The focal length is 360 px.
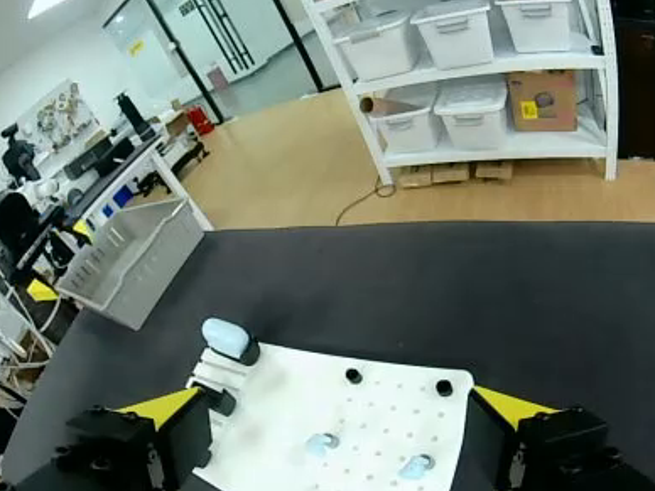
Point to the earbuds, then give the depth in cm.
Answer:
(321, 447), 25.3 cm

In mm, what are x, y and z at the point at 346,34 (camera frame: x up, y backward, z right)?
(891, -1314, 68)

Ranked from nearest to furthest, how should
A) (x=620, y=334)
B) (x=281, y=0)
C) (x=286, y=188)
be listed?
(x=620, y=334)
(x=286, y=188)
(x=281, y=0)

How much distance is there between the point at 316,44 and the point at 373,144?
2243mm

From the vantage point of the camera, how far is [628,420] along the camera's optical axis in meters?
0.16

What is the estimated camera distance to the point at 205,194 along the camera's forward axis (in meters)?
2.89

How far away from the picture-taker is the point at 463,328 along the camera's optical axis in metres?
0.29

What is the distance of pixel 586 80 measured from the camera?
4.492ft

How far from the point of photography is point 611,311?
22.9 cm

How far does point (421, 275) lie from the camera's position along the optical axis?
1.164 ft

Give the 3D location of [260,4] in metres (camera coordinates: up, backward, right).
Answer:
(2.525, -3.062, -0.726)

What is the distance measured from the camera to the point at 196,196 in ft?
9.70

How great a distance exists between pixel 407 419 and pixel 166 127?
4361 mm

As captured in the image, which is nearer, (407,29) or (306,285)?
(306,285)

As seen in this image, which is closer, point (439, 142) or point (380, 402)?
point (380, 402)

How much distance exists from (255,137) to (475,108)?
2490 mm

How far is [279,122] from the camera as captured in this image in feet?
11.13

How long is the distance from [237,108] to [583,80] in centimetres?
385.1
